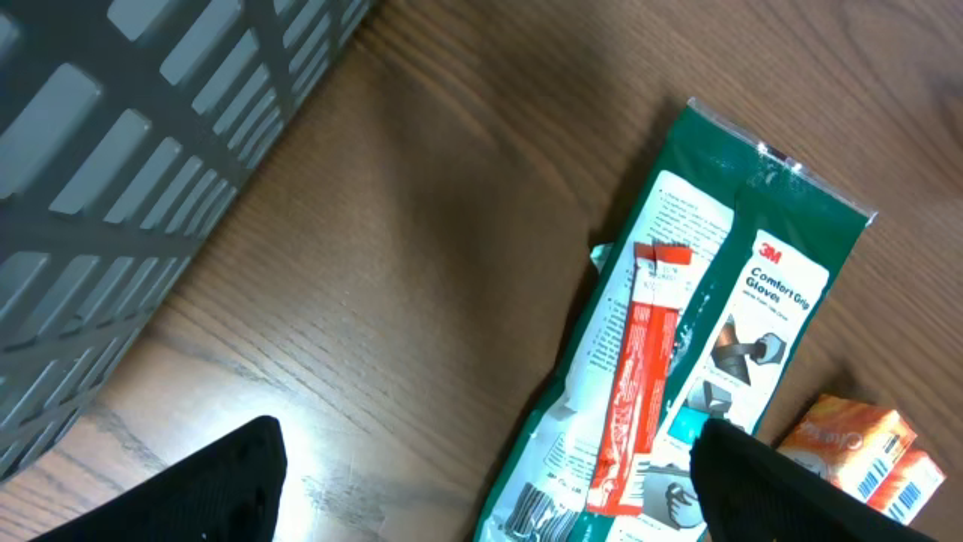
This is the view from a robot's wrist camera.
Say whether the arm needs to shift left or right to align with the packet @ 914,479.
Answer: Right
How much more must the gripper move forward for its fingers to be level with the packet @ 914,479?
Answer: 13.4 centimeters
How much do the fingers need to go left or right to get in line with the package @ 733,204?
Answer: Right by 14.1 centimeters
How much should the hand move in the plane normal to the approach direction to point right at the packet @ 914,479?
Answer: Right by 25.6 centimeters and down by 16.6 centimeters
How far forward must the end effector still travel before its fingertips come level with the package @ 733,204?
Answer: 19.4 centimeters
